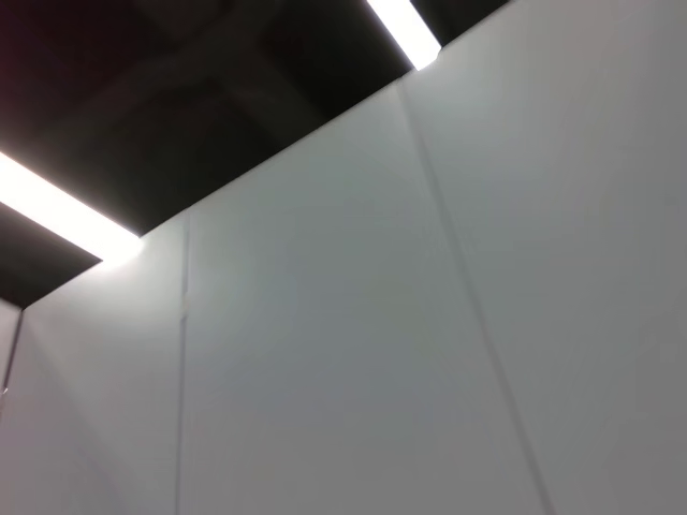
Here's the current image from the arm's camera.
What's the camera depth reading for the point at x=105, y=339?
(a) 38.1 in
(b) 19.5 in
a
What's the camera depth reading for the point at x=254, y=189?
(a) 14.4 in
(b) 9.2 in
(c) 22.6 in
(d) 35.4 in
d
What's the camera depth reading for the point at x=359, y=225?
(a) 15.0 in
(b) 29.6 in
b
What's the camera depth reading for the point at x=249, y=399?
(a) 29.3 in
(b) 19.7 in
(c) 43.5 in
a
What's the camera depth reading for the point at x=54, y=461?
(a) 76.2 in
(b) 36.1 in
b
What's the camera depth reading for the point at x=585, y=346?
(a) 36.1 in
(b) 21.1 in
(c) 12.4 in
b
So how far away from us is the point at x=120, y=370 in this picture?
(a) 19.4 in
(b) 10.5 in
(c) 36.0 in
(d) 5.7 in
c
